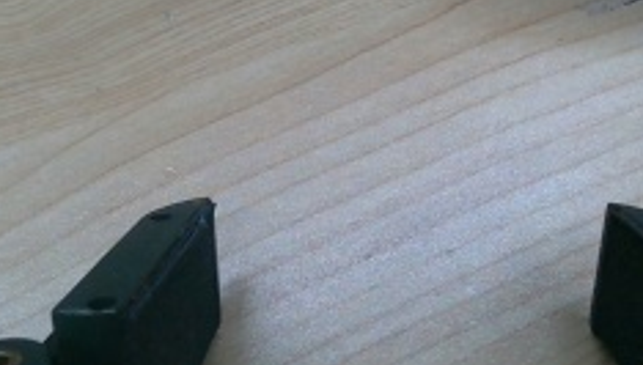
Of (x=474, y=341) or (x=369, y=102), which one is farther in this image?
(x=369, y=102)

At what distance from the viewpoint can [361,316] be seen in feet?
0.35

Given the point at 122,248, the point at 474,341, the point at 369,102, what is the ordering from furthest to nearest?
the point at 369,102, the point at 474,341, the point at 122,248

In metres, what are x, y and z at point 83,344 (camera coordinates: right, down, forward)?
(-0.024, 0.017, 0.062)

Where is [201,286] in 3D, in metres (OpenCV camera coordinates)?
(-0.017, 0.015, 0.086)

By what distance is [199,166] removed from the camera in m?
0.12

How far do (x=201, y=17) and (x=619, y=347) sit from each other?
0.12 metres

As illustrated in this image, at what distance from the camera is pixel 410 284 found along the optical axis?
0.11 m

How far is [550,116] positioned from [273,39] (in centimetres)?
6.6

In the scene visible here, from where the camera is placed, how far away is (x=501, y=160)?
0.402ft

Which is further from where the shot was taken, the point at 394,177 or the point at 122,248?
the point at 394,177

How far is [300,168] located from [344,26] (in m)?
0.04

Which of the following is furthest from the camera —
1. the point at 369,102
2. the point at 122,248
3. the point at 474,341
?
the point at 369,102

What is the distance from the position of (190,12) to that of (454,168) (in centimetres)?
7.5

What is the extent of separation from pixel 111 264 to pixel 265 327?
4.1 cm

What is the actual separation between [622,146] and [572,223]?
2.3 cm

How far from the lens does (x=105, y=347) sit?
62 millimetres

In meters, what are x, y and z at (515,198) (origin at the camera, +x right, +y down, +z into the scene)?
(0.039, 0.003, 0.118)

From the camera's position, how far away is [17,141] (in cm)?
13.0

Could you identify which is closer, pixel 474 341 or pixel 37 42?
pixel 474 341

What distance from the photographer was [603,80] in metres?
0.13

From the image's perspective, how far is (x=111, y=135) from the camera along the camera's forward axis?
13.0 centimetres

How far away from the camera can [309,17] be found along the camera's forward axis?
0.477 ft
